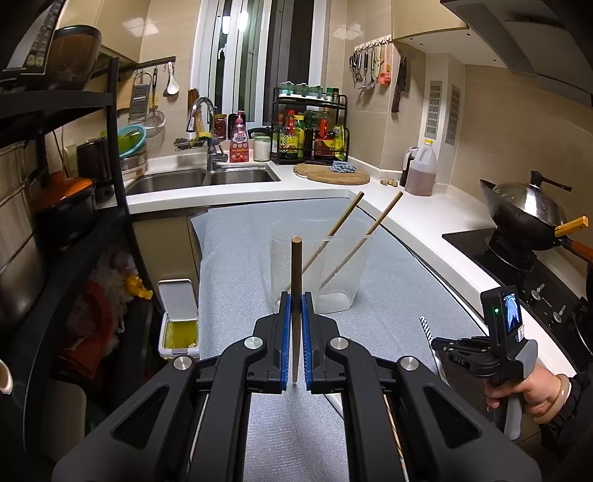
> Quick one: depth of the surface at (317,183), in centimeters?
approx. 87.3 centimeters
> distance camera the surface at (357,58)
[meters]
approx. 0.899 meters
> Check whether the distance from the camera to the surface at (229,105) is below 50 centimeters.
no
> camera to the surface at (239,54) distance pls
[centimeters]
approx. 96.9 centimeters
